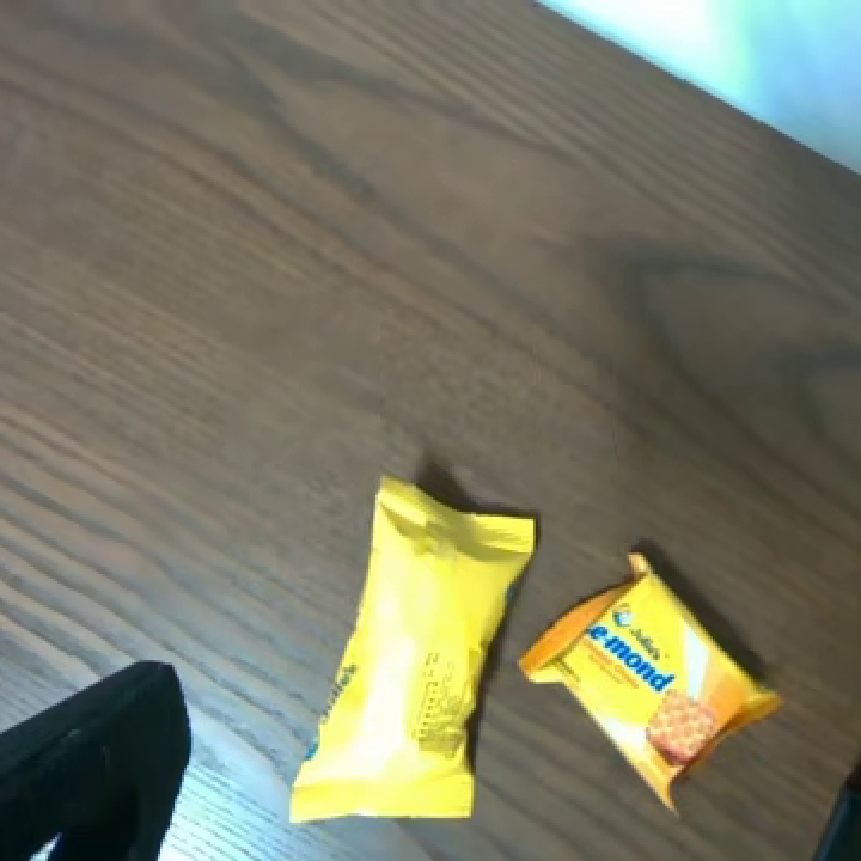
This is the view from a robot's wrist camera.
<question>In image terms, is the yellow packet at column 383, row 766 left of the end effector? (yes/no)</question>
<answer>Yes</answer>
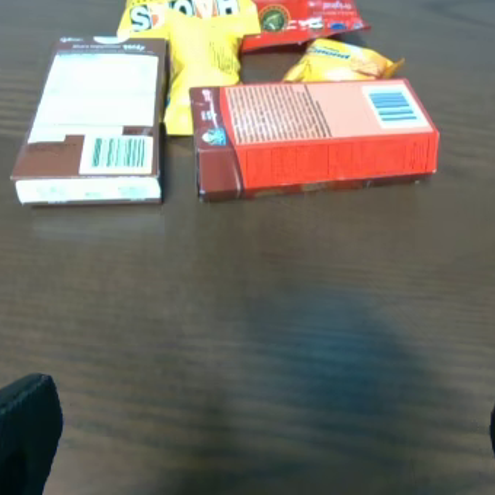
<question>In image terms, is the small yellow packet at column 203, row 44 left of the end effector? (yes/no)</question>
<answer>Yes</answer>
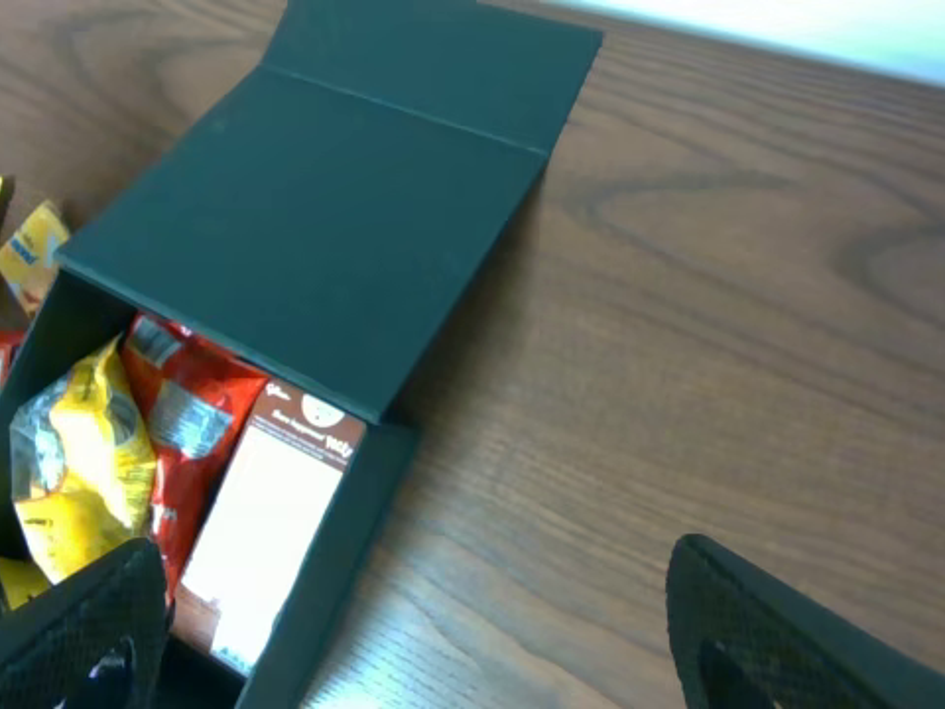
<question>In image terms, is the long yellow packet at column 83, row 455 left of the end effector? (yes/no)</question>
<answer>Yes</answer>
